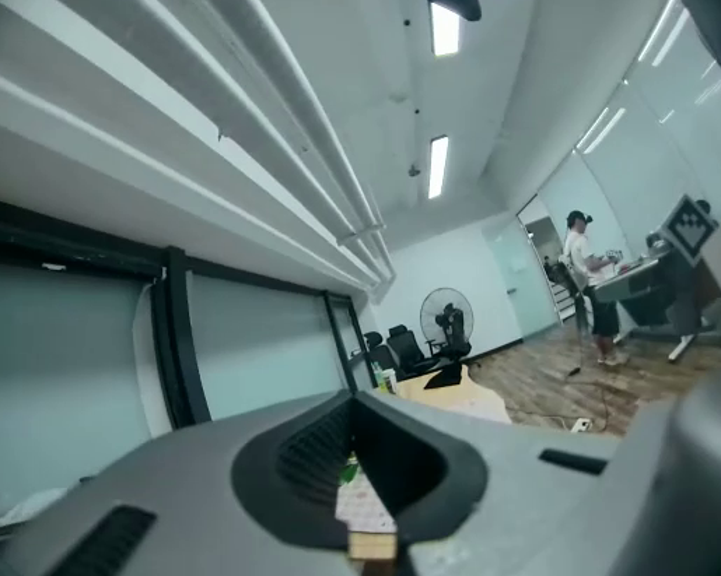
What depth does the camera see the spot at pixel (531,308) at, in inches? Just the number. 127
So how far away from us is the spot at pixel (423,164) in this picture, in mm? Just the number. 2897
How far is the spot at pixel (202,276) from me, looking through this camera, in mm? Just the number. 939
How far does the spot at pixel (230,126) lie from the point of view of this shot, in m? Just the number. 0.53
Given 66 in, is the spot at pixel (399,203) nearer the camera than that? no
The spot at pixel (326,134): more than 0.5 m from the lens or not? yes
